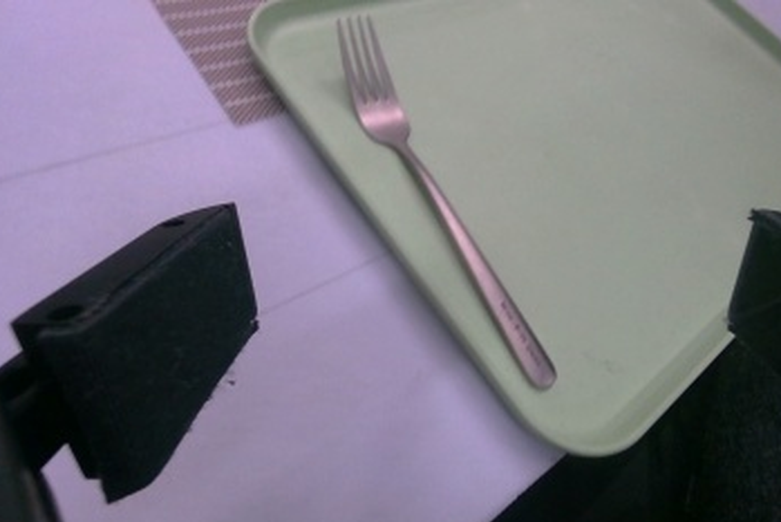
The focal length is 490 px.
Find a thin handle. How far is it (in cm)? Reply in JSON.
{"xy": [529, 352], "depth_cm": 20.0}
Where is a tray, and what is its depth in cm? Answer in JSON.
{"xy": [620, 119], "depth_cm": 29.3}
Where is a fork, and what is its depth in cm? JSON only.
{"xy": [381, 115], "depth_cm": 24.0}
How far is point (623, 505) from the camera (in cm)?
24.8
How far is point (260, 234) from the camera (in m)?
0.20
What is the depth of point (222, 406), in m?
0.16
